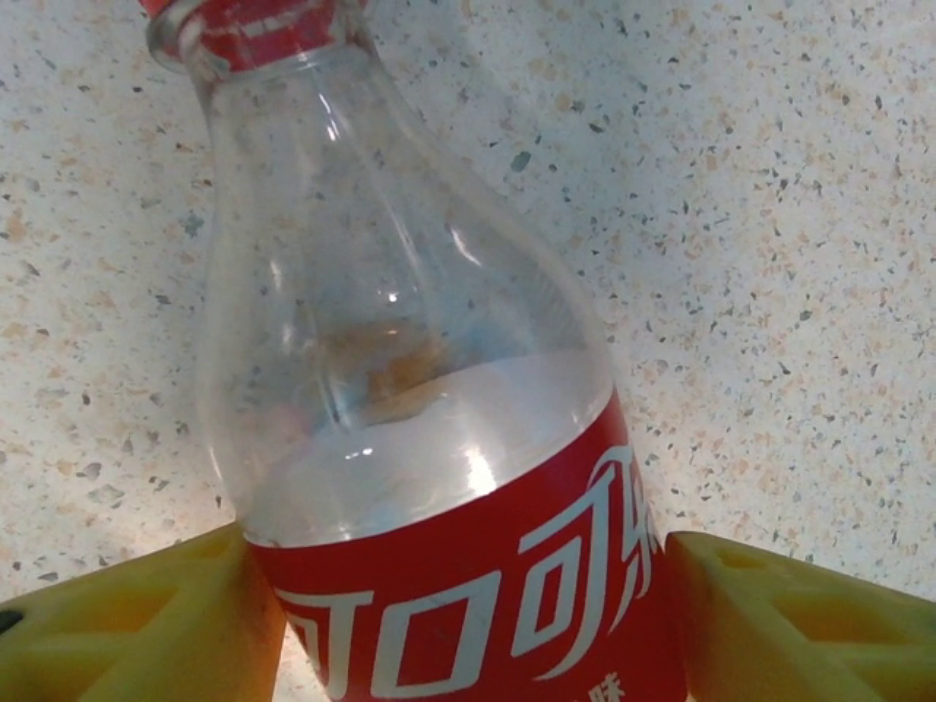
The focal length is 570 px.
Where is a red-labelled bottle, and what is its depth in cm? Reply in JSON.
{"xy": [438, 483], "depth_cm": 7.1}
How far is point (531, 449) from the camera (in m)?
0.073
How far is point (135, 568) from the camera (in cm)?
7.4
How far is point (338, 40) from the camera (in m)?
0.109
